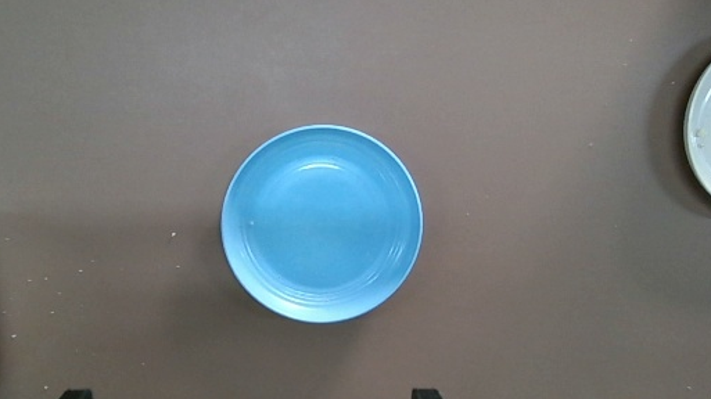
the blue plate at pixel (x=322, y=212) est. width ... 19.7 centimetres.
